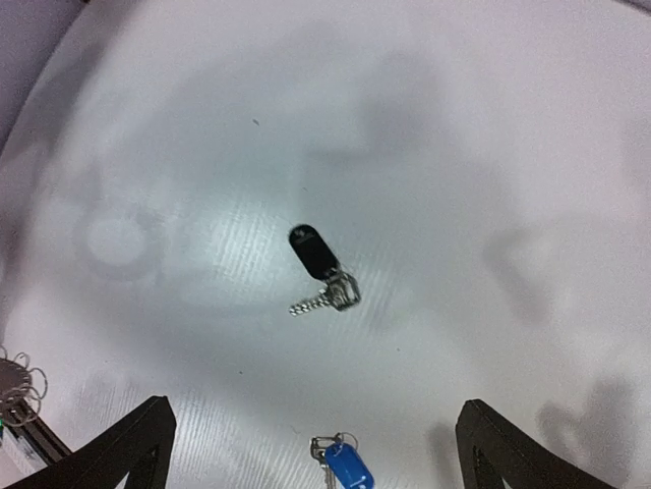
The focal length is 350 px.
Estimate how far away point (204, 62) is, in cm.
34.3
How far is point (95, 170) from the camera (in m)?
0.356
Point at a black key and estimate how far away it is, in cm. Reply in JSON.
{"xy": [317, 259], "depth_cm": 25.4}
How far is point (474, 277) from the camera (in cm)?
22.7
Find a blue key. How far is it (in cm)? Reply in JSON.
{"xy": [342, 457], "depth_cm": 21.9}
